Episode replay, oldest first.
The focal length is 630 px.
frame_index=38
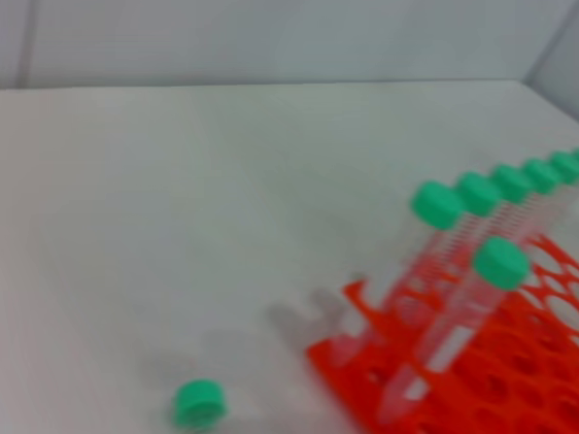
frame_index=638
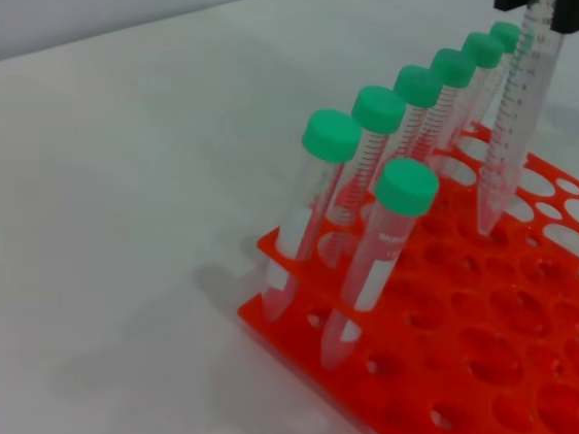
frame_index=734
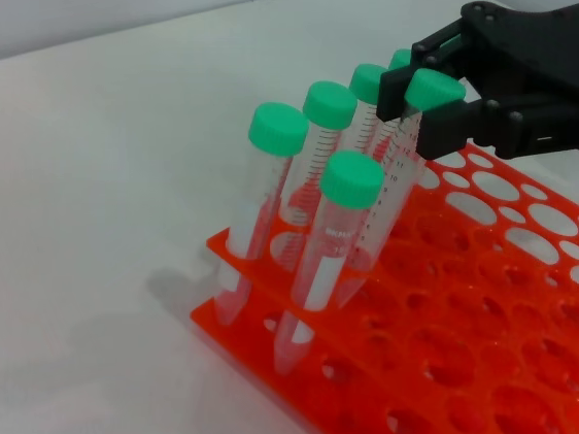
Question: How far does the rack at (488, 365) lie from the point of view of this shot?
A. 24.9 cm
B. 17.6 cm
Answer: A

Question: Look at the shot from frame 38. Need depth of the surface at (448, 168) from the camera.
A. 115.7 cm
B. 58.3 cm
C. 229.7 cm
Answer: B

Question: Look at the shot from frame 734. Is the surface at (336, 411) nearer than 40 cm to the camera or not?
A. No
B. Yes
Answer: B

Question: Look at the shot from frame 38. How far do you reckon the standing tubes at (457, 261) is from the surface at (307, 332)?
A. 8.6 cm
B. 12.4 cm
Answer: A

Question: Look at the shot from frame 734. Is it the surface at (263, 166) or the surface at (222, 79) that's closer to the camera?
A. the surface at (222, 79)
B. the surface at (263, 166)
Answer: B

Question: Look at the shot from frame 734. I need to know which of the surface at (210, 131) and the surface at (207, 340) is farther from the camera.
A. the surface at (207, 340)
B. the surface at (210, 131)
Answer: B

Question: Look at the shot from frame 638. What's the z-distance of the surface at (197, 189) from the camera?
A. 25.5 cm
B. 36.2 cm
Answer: B

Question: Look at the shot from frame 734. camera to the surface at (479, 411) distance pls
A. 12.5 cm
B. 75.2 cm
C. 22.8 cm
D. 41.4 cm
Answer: C

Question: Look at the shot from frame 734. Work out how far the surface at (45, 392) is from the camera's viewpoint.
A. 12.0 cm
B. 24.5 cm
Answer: B

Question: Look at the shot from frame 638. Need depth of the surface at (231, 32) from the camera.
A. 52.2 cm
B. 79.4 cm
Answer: A

